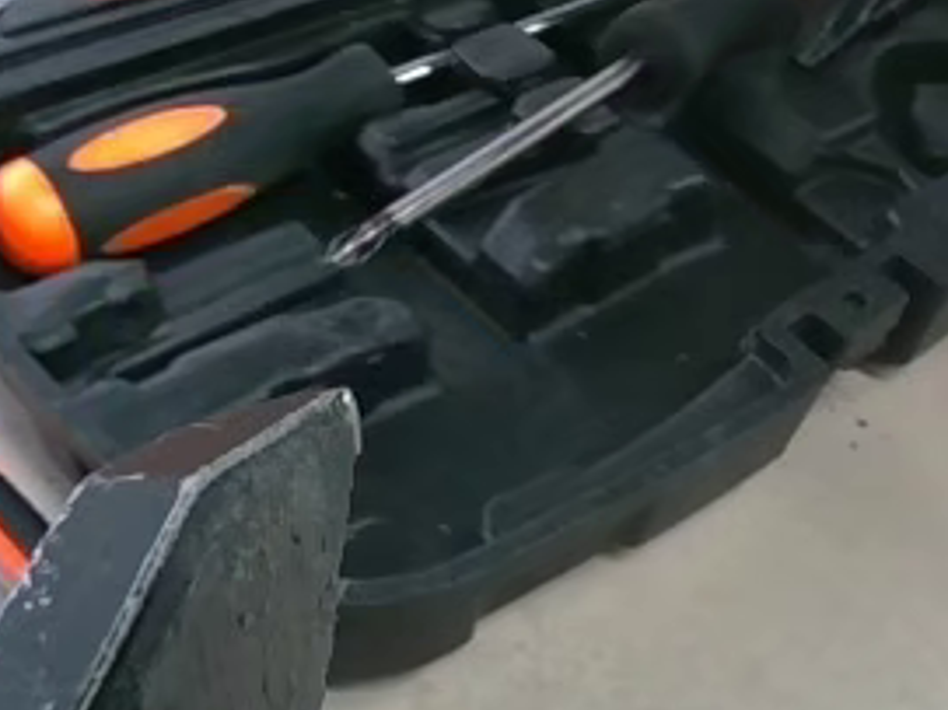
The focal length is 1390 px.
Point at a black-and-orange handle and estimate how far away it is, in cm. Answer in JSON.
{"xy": [127, 183], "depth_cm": 24.0}
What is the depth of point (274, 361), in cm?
21.7
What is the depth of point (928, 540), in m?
0.244
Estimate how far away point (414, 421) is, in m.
0.230
